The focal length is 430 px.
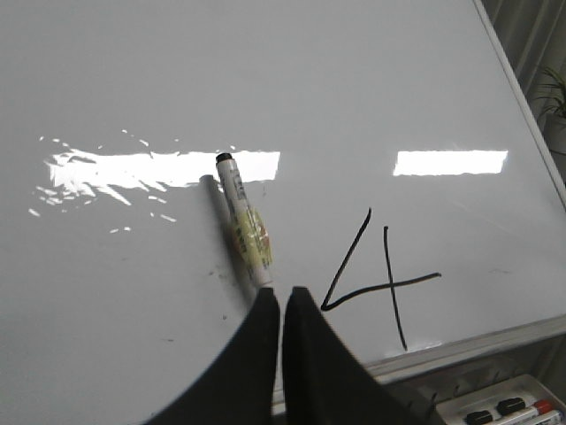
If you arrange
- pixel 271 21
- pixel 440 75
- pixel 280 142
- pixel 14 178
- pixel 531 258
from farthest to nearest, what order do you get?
pixel 440 75, pixel 531 258, pixel 271 21, pixel 280 142, pixel 14 178

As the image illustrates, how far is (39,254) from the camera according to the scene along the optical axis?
27.6 cm

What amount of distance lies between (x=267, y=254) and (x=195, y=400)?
0.268m

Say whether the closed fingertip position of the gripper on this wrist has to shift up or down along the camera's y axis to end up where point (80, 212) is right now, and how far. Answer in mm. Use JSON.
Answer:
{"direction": "up", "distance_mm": 21}

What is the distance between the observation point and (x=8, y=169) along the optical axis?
0.938 ft

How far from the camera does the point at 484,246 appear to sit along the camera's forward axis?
18.76 inches

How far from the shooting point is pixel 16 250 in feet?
0.892

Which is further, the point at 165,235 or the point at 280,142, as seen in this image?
the point at 280,142

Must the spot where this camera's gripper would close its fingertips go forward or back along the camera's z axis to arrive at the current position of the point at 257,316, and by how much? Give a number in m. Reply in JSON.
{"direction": "back", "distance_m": 0.023}

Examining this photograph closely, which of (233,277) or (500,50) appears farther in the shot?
(500,50)

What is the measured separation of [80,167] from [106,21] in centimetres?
13.2

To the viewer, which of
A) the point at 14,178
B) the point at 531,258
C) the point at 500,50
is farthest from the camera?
the point at 500,50

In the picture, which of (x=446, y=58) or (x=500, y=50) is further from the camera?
(x=500, y=50)

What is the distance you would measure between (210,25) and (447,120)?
0.980 ft

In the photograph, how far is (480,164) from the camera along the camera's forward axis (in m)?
0.528

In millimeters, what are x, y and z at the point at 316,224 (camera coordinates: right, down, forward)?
(29, 26, 383)

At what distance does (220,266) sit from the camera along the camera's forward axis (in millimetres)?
328

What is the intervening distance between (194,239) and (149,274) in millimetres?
41

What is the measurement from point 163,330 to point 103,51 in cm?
22.0

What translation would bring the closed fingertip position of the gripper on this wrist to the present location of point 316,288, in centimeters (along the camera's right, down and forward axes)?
(2.7, 4.4, 24.3)

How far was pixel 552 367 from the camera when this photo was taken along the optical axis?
0.631 meters

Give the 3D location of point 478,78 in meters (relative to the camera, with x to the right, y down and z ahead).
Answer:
(0.263, -0.157, 0.595)

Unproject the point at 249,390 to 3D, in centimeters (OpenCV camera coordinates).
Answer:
(-0.5, 3.0, 6.8)

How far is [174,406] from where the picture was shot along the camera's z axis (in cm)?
6.3

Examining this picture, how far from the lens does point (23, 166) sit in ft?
0.954

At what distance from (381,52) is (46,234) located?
0.403 meters

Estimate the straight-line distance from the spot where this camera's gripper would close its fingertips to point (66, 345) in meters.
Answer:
0.206
